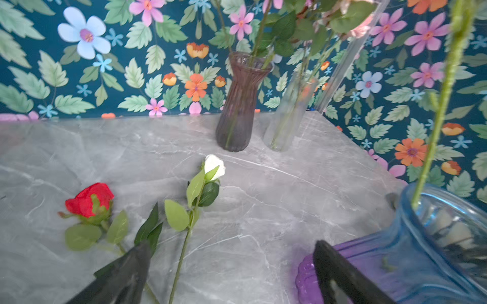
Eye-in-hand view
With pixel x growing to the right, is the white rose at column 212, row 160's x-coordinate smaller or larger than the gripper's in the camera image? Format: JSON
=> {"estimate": "smaller"}
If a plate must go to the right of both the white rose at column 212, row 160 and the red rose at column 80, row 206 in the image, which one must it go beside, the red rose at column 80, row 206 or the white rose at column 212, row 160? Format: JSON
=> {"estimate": "the white rose"}
